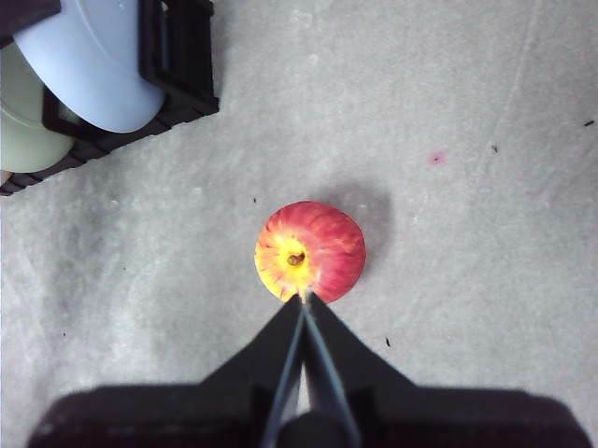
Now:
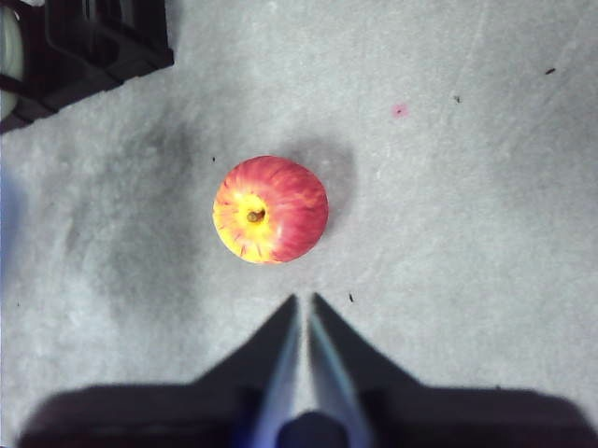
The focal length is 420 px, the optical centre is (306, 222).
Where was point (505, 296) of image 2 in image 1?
[548, 347]
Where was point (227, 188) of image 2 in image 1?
[269, 231]
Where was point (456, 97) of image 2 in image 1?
[493, 147]
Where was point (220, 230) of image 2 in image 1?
[262, 272]
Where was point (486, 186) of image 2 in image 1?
[525, 234]
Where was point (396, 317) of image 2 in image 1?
[434, 364]
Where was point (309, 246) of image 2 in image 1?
[347, 290]
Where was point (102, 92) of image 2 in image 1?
[152, 136]
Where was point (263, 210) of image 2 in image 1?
[302, 253]
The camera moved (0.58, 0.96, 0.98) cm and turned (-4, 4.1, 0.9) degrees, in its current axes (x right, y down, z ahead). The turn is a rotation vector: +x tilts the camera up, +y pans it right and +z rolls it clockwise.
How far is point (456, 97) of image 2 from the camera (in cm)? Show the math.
In image 1: (493, 147)
Lens distortion: small
With the camera's turn undone = (493, 147) rotated by (4, -4.1, -0.9) degrees = (459, 116)
Disparity in y = 116 - 97 = 19 px
Pixels from centre = 116 - 222 = -106 px
Depth = (focal length * move down - pixels from centre * move ahead) / disparity = (420 * 0.96 - (-106) * 0.98) / 19 = (403.2 - (-103.88)) / 19 = 507.08 / 19 = 26.7 cm
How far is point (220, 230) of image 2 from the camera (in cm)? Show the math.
In image 1: (262, 272)
Lens distortion: small
With the camera's turn undone = (262, 272) rotated by (4, -4.1, -0.9) degrees = (232, 244)
Disparity in y = 244 - 230 = 14 px
Pixels from centre = 244 - 222 = 22 px
Depth = (focal length * move down - pixels from centre * move ahead) / disparity = (420 * 0.96 - 22 * 0.98) / 14 = (403.2 - 21.56) / 14 = 381.64 / 14 = 27.3 cm
